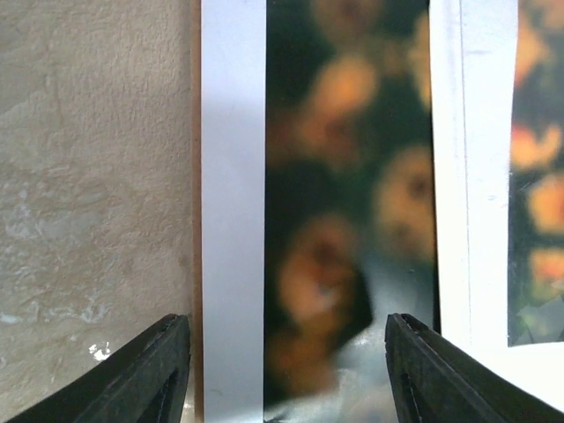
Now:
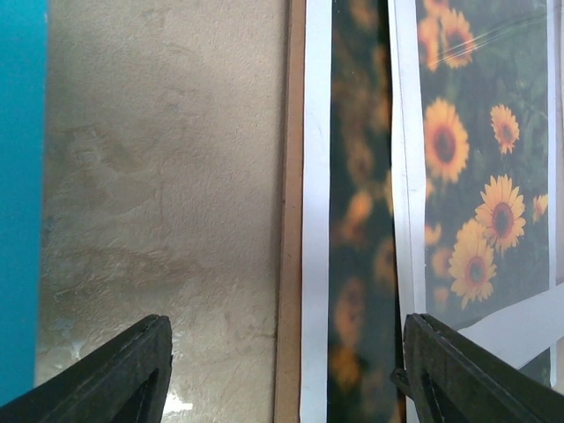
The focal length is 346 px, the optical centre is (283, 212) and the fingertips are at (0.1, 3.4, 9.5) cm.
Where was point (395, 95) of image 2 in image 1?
out of view
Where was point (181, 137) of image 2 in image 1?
out of view
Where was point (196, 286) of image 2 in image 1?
[128, 218]
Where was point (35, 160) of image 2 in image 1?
out of view
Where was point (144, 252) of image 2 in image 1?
[42, 169]
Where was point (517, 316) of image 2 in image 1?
out of view
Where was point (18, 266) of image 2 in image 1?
out of view
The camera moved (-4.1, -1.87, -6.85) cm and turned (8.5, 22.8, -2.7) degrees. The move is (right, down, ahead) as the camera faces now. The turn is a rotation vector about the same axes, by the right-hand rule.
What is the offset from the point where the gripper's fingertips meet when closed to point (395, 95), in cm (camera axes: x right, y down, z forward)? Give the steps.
Match in image 1: out of view, so can't triangulate
Estimated depth ≈ 19.8 cm
Right of the camera = (x - centre x) * depth / focal length = (395 - 283) * 19.8 / 346 = 6.4 cm
Down from the camera = (y - centre y) * depth / focal length = (95 - 212) * 19.8 / 346 = -6.7 cm
Offset = (right, down, depth) - fingertips = (6.4, -6.7, 19.8) - (0.1, 3.4, 9.5) = (6.3, -10.1, 10.3) cm
Between the fingers? no
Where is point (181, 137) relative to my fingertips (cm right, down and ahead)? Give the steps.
Match in image 1: out of view, so can't triangulate
Estimated depth ≈ 13.6 cm
Right of the camera = (x - centre x) * depth / focal length = (181 - 283) * 13.6 / 346 = -4.0 cm
Down from the camera = (y - centre y) * depth / focal length = (137 - 212) * 13.6 / 346 = -2.9 cm
Offset = (right, down, depth) - fingertips = (-4.0, -2.9, 13.6) - (0.1, 3.4, 9.5) = (-4.1, -6.3, 4.1) cm
Between the fingers? no
